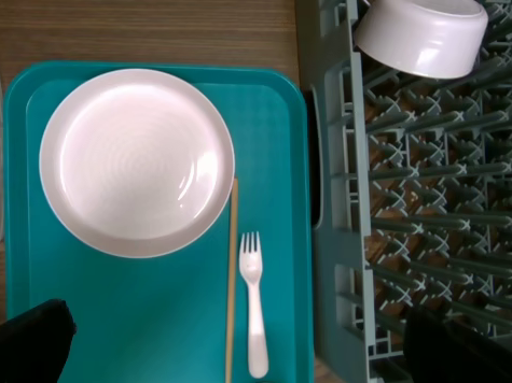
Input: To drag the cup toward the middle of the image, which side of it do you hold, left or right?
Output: left
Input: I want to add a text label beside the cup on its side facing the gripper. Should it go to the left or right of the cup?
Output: left
